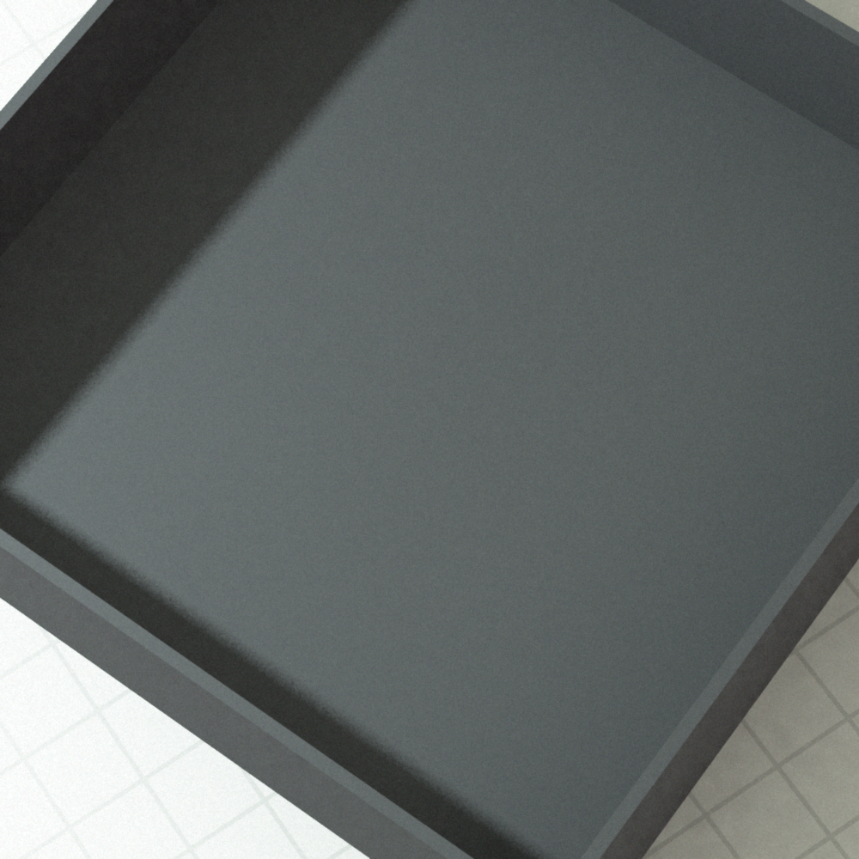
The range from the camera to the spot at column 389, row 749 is 72 centimeters.
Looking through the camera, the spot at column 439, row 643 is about 73 centimeters away.
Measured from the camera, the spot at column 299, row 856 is 71 centimeters away.
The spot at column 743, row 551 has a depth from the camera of 73 centimeters.
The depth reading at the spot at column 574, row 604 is 73 centimeters.
